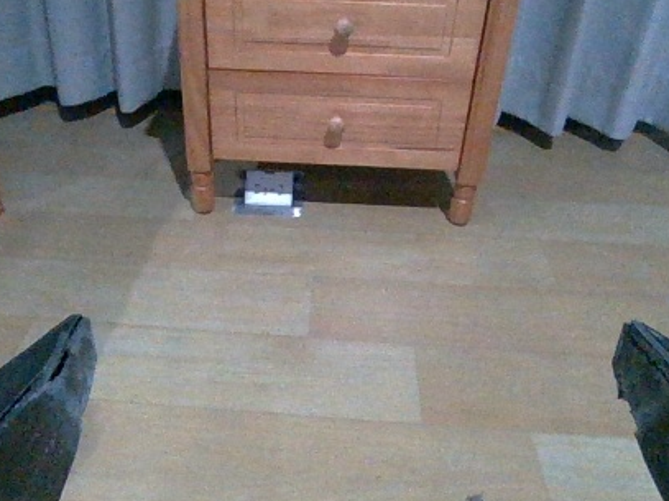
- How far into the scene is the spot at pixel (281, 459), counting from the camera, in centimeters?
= 70.0
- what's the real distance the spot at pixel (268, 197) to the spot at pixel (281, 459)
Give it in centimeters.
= 47.0
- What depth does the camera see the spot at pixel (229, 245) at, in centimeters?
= 100.9
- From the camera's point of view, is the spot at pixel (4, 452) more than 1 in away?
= yep
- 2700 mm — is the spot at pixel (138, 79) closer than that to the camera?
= yep
